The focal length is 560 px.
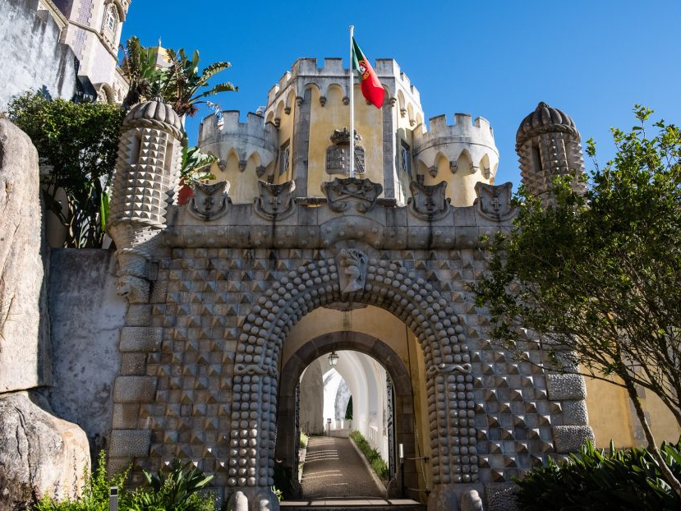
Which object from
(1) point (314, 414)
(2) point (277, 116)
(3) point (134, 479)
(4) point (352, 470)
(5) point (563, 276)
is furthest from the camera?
(1) point (314, 414)

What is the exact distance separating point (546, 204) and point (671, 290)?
5.65 metres

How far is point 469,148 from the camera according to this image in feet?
74.7

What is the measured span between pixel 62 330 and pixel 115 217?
7.30 ft

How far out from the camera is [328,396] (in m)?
35.9

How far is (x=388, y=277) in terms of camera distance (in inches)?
411

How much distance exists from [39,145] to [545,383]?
11451 millimetres

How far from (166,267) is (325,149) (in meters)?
12.2

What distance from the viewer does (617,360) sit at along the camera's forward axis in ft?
20.4

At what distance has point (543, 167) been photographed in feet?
39.2

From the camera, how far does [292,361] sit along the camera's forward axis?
1410 cm

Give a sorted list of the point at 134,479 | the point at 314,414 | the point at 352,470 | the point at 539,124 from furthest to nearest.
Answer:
the point at 314,414 > the point at 352,470 > the point at 539,124 > the point at 134,479

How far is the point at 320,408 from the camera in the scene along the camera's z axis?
31.5 m

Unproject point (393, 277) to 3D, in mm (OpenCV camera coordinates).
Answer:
(1002, 407, 10442)

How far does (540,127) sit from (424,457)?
7.67 meters

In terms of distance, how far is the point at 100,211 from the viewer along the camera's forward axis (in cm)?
1258

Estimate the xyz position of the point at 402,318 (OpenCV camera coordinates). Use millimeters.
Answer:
(1192, 1197, 10627)

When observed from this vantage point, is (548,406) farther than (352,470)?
No

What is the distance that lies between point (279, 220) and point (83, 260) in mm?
3712

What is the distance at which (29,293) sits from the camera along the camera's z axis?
9.24 meters

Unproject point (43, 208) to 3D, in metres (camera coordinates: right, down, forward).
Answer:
(-5.64, -0.90, 10.65)

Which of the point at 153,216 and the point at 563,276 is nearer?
the point at 563,276

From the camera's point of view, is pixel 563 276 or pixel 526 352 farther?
pixel 526 352
